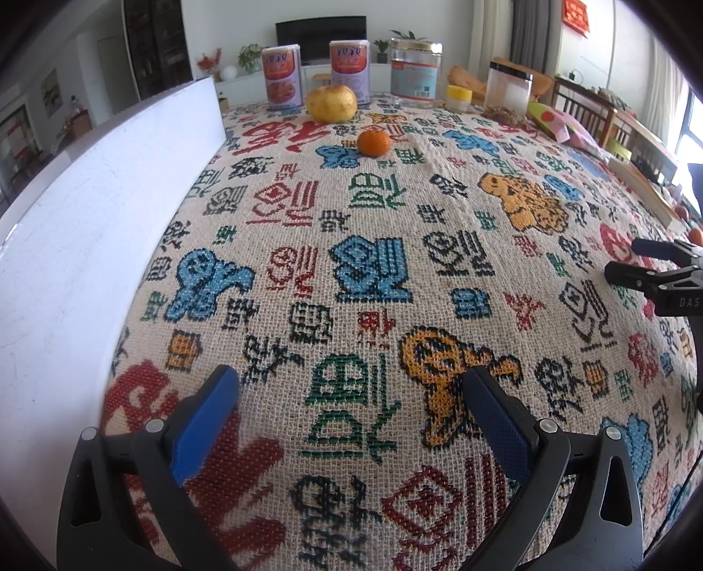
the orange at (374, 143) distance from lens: 22.3 cm
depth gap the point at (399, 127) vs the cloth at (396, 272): 14.5 cm
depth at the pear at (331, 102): 27.4 cm
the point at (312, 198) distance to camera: 19.2 cm
